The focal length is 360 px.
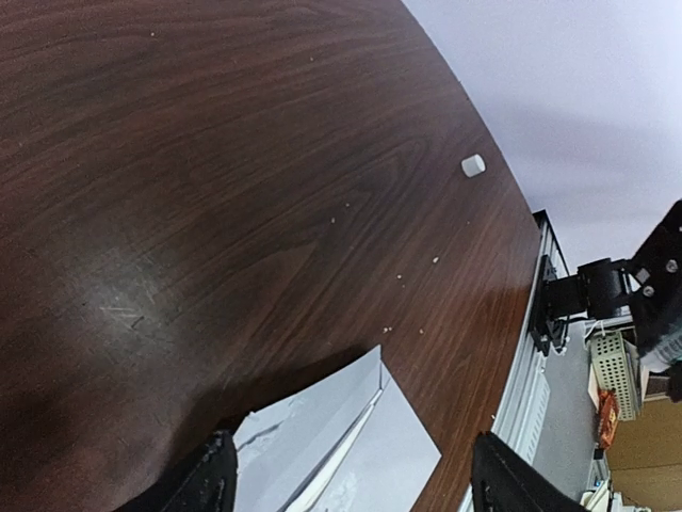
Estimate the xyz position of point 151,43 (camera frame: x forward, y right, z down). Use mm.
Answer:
(186, -135, -152)

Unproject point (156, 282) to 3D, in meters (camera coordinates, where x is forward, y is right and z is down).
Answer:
(0.163, -0.098, 0.008)

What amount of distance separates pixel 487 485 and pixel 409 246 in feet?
0.809

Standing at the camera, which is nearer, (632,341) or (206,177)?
(206,177)

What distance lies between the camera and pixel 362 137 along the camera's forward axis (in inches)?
12.16

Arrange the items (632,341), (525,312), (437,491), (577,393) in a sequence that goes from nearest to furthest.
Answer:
(437,491) < (525,312) < (577,393) < (632,341)

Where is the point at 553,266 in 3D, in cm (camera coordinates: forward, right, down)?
(61.5, 39.0, -0.1)

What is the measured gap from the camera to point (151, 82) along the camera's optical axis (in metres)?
0.182

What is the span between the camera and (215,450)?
8.0 cm

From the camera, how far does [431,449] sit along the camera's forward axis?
0.265 meters

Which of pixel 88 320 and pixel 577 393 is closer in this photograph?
pixel 88 320

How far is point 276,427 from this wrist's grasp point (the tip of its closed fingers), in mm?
104

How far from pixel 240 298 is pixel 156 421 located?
0.268ft

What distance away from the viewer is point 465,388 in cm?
31.9

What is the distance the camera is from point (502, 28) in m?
0.502

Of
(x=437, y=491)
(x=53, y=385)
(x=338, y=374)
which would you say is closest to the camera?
(x=53, y=385)

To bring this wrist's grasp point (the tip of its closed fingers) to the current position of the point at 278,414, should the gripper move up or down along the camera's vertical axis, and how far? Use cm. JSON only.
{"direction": "down", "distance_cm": 2.7}

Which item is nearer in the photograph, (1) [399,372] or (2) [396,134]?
(1) [399,372]

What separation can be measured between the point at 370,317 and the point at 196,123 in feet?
0.586

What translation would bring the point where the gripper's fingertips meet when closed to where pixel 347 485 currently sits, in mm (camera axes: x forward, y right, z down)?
(112, -3, 90)

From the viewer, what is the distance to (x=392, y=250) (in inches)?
11.58

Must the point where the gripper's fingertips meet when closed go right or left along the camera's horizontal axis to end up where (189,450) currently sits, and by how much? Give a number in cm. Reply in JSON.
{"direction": "left", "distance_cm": 8.1}

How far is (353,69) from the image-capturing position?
332 millimetres

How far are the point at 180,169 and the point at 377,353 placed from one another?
0.179m

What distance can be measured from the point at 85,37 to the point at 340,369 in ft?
0.910

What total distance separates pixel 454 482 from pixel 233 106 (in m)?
0.357

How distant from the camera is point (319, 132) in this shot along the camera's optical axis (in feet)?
0.892
